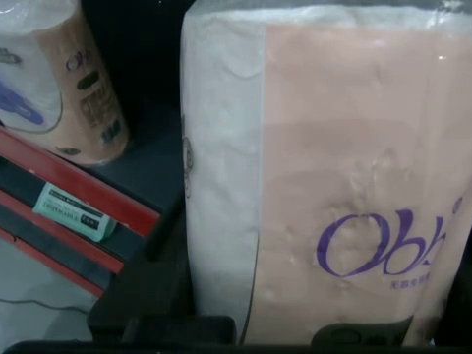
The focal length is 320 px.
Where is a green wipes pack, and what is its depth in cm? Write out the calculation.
Location: (59, 206)
Edge pixels: (40, 196), (111, 232)
Size in pixels = √((111 − 40)² + (232 − 196)²) = 80 px
Real size ≈ 17.5 cm
Distance from the camera = focal length × real size / size in pixels = 320 × 17.5 / 80 = 70.0 cm
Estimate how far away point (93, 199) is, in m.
0.396
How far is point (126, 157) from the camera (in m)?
0.404
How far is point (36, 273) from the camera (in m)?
1.101
